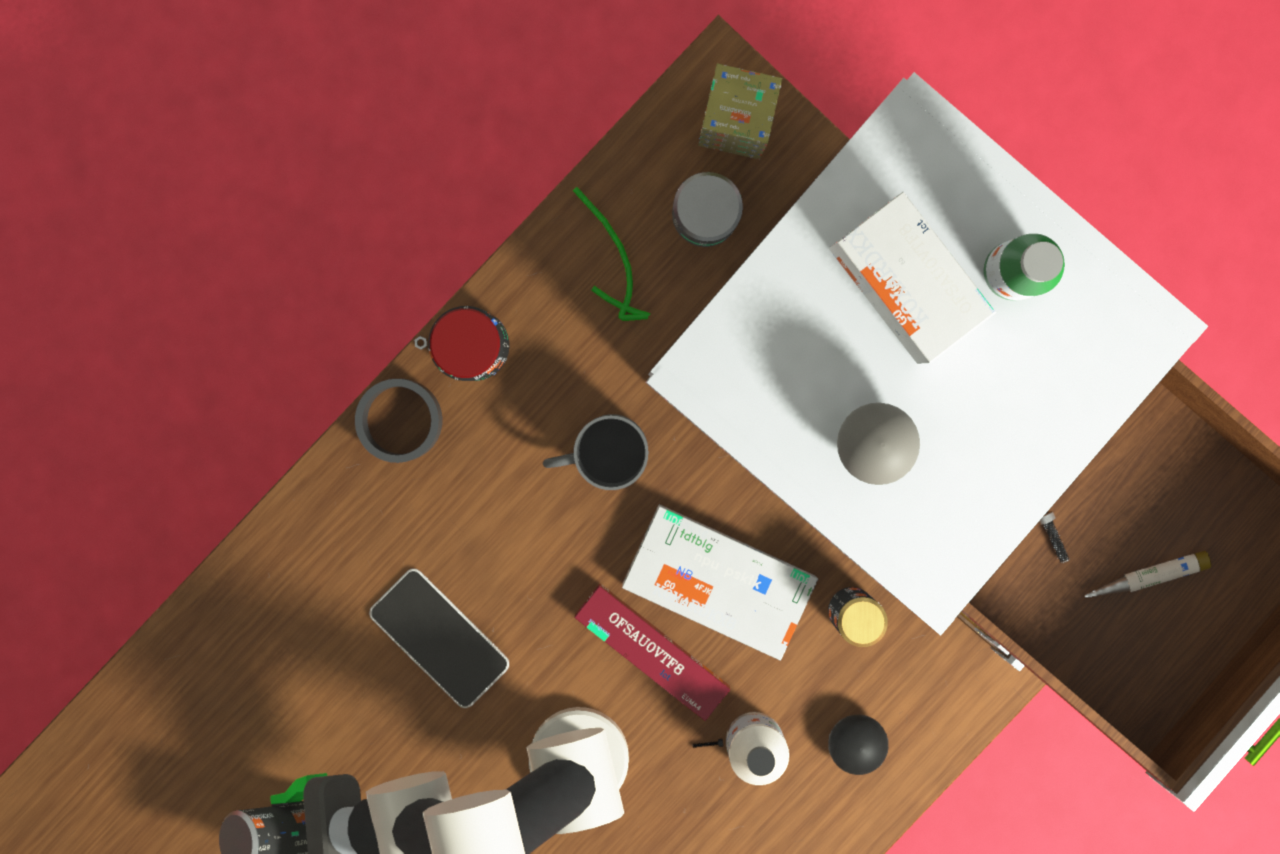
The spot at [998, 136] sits 3.17 m from the camera.
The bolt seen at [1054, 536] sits 2.03 m from the camera.
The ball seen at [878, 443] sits 1.81 m from the camera.
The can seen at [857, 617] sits 2.43 m from the camera.
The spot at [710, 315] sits 1.87 m from the camera.
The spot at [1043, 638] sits 2.04 m from the camera.
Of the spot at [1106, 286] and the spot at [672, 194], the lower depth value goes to the spot at [1106, 286].
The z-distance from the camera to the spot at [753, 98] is 2.38 m.
